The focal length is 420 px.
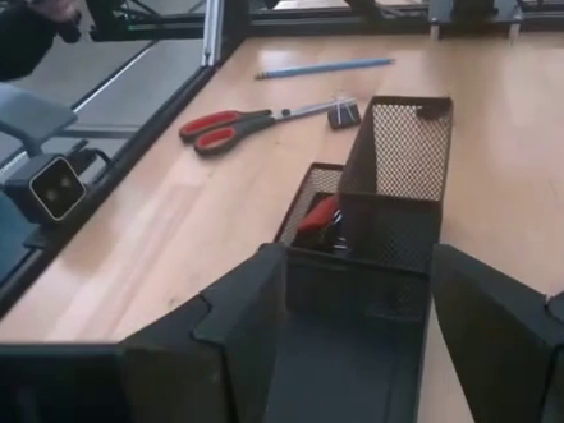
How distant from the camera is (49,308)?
0.304 metres

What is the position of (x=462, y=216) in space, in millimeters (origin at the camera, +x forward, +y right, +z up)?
(312, 141, -4)

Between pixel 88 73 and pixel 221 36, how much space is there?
257.9 cm

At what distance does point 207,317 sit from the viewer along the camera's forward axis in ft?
0.226

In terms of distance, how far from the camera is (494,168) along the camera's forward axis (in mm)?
347

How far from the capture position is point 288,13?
654 millimetres

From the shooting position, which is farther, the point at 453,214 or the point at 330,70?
the point at 330,70

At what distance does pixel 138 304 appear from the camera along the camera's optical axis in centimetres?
29.5

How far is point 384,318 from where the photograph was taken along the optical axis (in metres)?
0.254

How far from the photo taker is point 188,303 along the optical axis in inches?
2.99

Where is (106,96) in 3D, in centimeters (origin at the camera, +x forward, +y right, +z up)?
(251.7, -102.1, 67.7)

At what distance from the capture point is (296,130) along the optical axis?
0.439 meters

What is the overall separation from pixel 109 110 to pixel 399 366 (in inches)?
95.99

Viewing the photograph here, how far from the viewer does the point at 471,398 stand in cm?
8.2

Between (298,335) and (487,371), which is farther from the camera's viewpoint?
(298,335)

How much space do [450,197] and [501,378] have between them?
281 millimetres

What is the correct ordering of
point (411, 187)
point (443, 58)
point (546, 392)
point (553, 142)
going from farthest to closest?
point (443, 58) > point (553, 142) > point (411, 187) > point (546, 392)

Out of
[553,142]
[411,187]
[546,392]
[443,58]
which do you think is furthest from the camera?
[443,58]

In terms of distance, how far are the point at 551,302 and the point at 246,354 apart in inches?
2.19

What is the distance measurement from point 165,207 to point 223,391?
325 millimetres

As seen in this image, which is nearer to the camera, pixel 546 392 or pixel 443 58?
pixel 546 392

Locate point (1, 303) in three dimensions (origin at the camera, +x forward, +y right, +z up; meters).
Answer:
(0.313, -0.198, -0.066)

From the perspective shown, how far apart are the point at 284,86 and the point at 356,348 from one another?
36.9 centimetres
